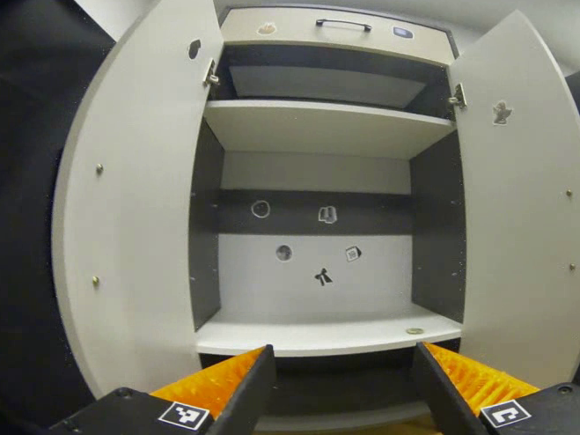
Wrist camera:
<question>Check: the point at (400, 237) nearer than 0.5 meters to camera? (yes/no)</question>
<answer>No</answer>
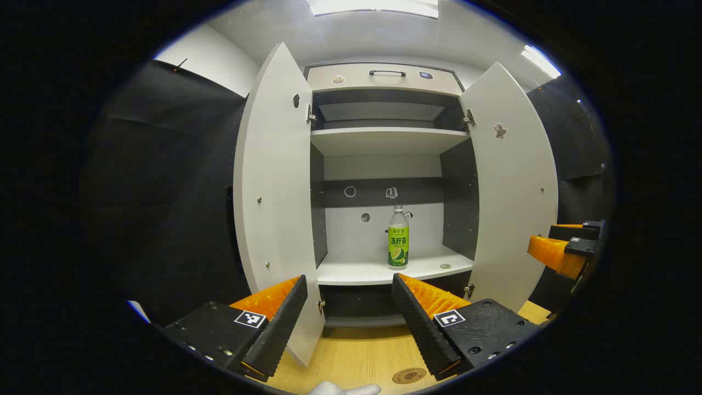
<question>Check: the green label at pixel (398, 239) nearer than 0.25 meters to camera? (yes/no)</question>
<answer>No</answer>
